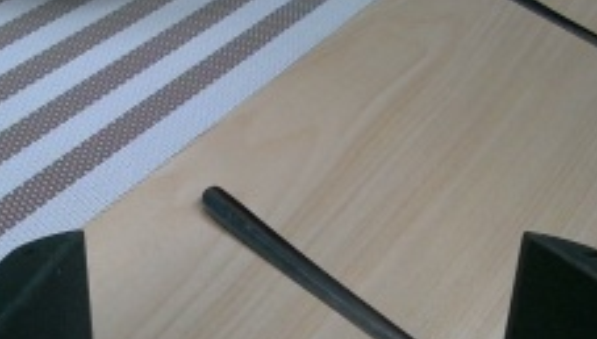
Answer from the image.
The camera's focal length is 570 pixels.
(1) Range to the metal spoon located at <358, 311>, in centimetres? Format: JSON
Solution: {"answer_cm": 16.9}
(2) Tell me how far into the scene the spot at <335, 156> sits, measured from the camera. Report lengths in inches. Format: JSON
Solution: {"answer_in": 8.2}
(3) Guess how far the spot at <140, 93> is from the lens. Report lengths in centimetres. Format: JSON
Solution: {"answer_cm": 21.1}
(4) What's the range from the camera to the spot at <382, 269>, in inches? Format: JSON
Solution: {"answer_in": 7.2}
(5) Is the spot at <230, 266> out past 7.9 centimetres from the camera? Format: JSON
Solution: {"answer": true}
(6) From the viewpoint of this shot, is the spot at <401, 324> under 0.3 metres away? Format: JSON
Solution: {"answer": true}
